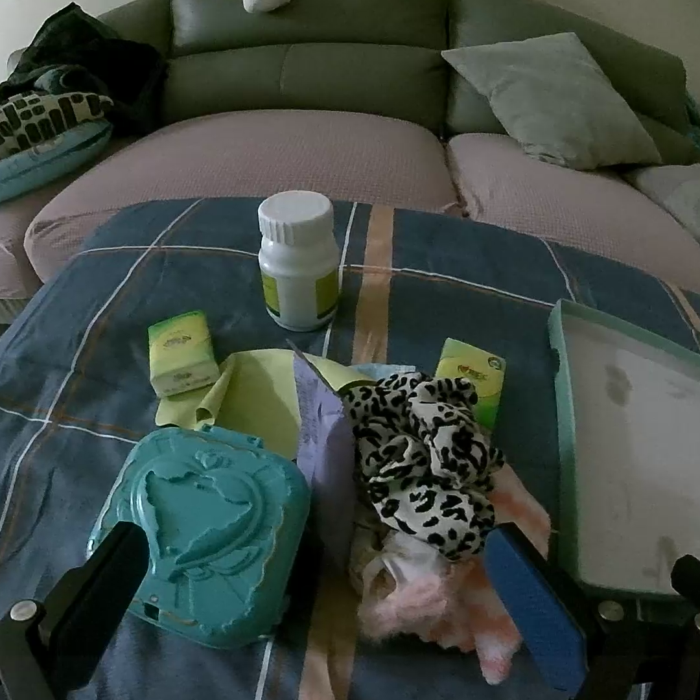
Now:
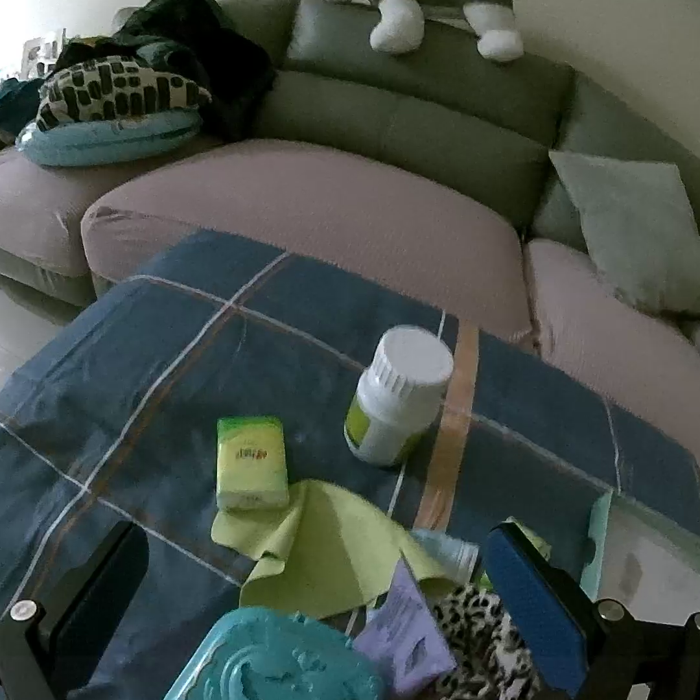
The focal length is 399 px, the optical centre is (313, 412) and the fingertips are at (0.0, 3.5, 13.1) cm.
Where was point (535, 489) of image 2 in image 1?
[479, 317]
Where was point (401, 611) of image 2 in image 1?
[309, 403]
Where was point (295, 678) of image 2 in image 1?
[198, 475]
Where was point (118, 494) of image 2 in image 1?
[75, 416]
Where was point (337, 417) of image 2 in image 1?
[261, 299]
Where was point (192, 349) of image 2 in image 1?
[123, 286]
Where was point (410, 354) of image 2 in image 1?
[289, 205]
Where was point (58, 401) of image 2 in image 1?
[17, 362]
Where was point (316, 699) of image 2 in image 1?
[221, 493]
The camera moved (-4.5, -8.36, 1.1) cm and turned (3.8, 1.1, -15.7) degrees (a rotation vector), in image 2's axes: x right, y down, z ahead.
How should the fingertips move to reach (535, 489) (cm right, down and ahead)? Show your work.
Match in image 1: (479, 317)
Lens distortion: too large to triangulate
Depth ~ 29.3 cm
Right of the camera ~ 18.6 cm
Down from the camera ~ 6.4 cm
From the fingertips = (right, down, depth) - fingertips = (18.6, 6.4, 29.3) - (0.0, 3.5, 13.1) = (18.6, 2.9, 16.2) cm
Would the fingertips close on that exact spot? no
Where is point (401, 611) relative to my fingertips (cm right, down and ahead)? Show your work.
Match in image 1: (309, 403)
Lens distortion: too large to triangulate
Depth ~ 15.9 cm
Right of the camera ~ 3.9 cm
Down from the camera ~ 8.9 cm
From the fingertips = (right, down, depth) - fingertips = (3.9, 8.9, 15.9) - (0.0, 3.5, 13.1) = (3.9, 5.4, 2.8) cm
Would the fingertips close on that exact spot? no
